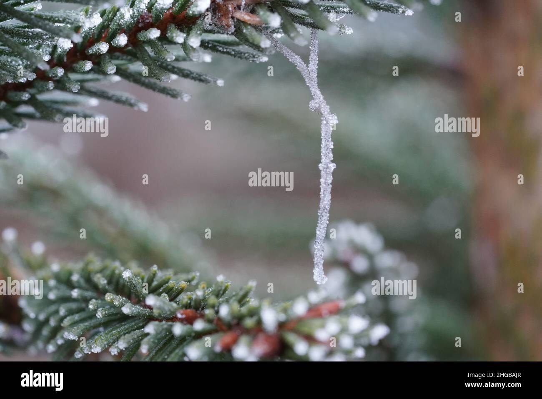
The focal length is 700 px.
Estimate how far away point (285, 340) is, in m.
0.133
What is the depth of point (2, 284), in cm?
20.3
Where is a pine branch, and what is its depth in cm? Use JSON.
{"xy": [184, 319], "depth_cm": 14.8}
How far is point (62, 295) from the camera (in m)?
0.177
